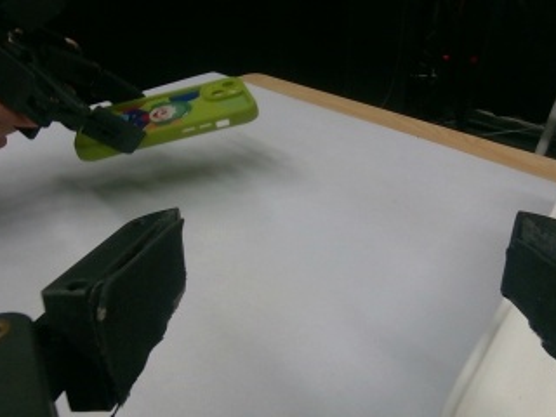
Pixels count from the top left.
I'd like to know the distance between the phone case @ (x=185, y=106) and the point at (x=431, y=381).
28.6 centimetres.
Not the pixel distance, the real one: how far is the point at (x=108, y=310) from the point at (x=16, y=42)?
27.7 centimetres.
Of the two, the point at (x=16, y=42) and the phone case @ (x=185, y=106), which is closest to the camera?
The point at (x=16, y=42).
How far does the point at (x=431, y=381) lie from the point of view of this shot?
20.1 centimetres.
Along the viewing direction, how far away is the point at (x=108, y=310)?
6.4 centimetres.
